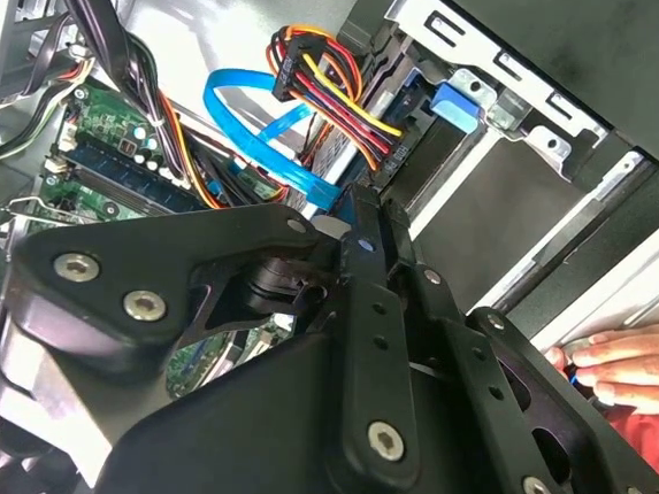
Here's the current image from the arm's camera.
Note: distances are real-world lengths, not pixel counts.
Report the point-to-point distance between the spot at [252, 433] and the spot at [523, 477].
0.042 meters
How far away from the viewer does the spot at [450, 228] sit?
0.286 meters
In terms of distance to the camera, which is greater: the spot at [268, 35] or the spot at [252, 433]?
the spot at [268, 35]
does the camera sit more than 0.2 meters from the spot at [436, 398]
no
